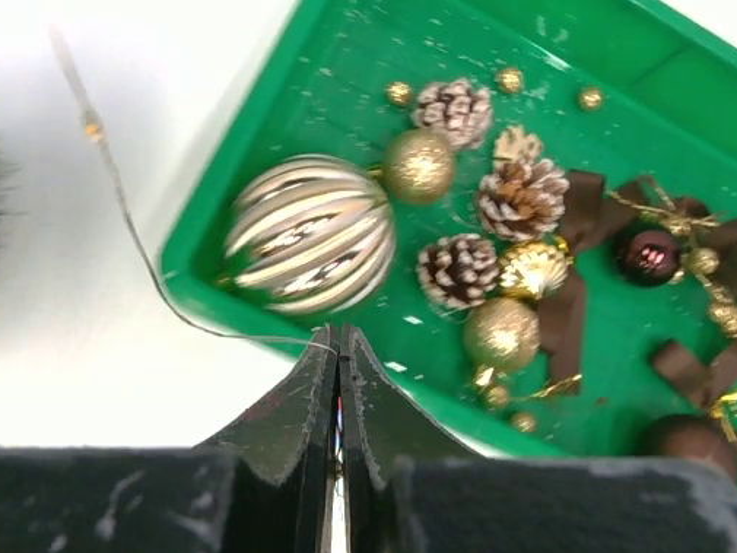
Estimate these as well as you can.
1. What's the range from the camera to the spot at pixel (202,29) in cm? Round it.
30 centimetres or so.
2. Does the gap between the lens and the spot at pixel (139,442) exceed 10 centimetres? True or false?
True
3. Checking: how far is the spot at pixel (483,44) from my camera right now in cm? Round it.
About 33 centimetres from the camera.
